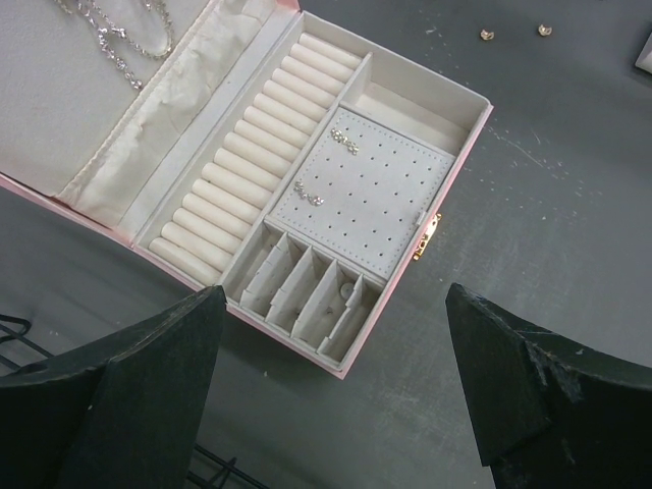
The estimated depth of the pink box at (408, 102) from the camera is 338 mm.
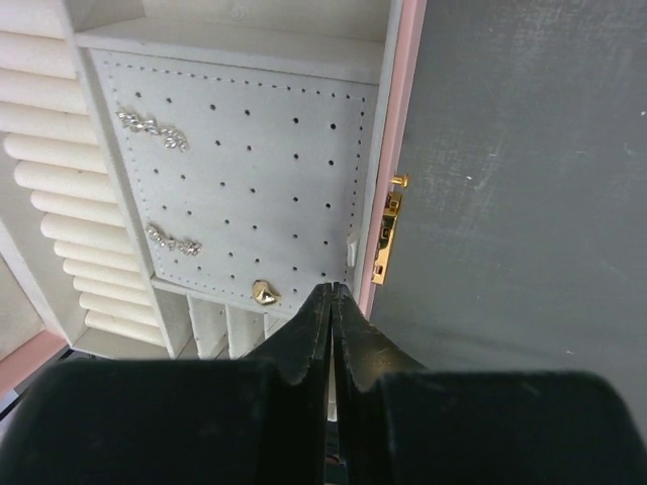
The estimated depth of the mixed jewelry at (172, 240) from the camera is 167 mm.
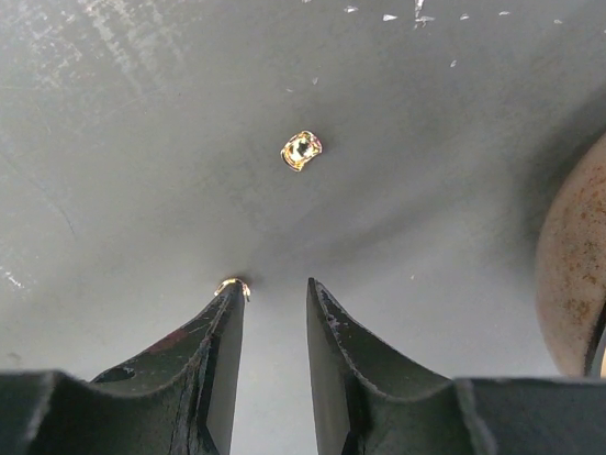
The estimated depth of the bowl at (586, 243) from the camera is 109 mm.
